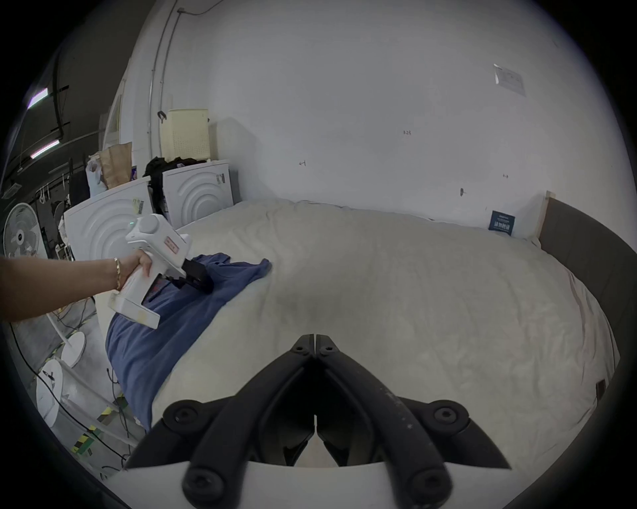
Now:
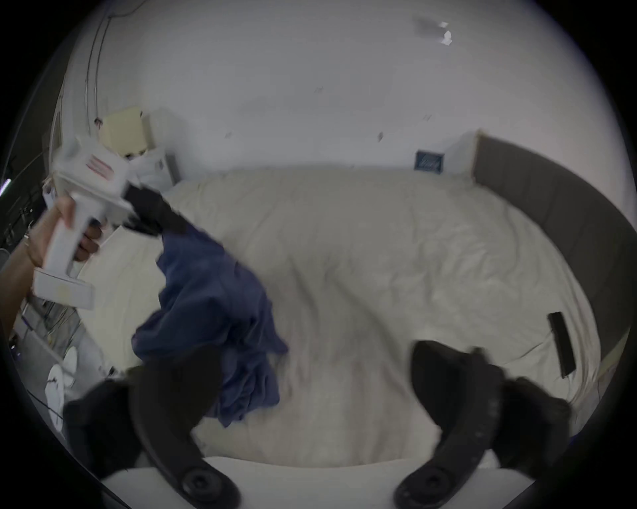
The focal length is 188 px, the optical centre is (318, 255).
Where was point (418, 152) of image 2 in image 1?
[493, 212]
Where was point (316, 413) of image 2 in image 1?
out of view
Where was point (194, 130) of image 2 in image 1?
[264, 149]
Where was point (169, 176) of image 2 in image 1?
[229, 193]
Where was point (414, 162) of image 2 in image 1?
[489, 222]
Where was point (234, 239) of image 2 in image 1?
[341, 301]
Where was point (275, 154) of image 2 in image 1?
[351, 193]
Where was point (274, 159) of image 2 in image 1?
[349, 198]
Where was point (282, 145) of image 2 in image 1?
[359, 185]
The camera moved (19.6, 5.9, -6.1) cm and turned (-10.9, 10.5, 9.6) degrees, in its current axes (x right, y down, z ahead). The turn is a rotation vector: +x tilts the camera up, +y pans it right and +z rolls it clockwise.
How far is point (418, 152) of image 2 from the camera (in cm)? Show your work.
In image 1: (493, 212)
Lens distortion: too large to triangulate
Depth ~ 89.4 cm
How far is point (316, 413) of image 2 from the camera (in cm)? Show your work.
In image 1: out of view, so can't triangulate
Depth ~ 17.1 cm
